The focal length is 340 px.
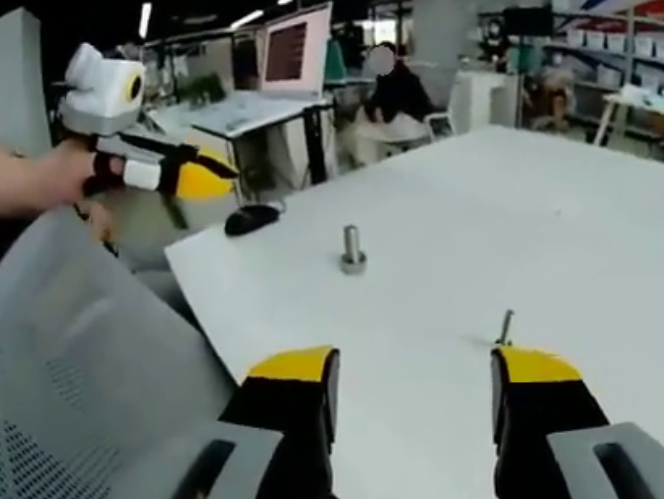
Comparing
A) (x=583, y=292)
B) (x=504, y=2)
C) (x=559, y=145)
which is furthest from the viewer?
(x=504, y=2)

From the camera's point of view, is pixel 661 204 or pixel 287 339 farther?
pixel 661 204

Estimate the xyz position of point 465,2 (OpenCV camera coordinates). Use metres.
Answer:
(2.194, -4.345, 4.540)

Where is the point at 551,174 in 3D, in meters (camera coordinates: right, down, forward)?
(0.531, -0.174, 0.697)

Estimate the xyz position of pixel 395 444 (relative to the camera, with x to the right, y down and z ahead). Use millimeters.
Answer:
(46, 171, 259)

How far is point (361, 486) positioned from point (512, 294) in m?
0.295

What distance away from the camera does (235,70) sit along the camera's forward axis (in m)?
4.370

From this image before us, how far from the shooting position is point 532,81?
11.461 ft

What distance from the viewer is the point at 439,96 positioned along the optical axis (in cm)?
246.0

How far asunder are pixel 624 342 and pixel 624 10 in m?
5.707

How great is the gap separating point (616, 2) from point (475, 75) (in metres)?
3.103

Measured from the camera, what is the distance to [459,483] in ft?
0.700

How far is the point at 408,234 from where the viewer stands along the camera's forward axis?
55.3 centimetres

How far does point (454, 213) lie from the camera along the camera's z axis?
59.6 cm

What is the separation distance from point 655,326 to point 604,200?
1.294 ft

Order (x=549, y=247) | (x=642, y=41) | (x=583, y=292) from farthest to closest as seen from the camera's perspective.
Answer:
(x=642, y=41)
(x=549, y=247)
(x=583, y=292)

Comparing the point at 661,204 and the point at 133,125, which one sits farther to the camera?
the point at 661,204

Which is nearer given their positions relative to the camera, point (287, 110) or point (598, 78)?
point (287, 110)

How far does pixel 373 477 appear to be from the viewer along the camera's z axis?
0.236 meters

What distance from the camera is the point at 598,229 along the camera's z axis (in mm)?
464

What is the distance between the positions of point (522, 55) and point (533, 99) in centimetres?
66.8

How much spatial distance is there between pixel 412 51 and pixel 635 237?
6140mm

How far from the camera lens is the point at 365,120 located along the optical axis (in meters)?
2.380
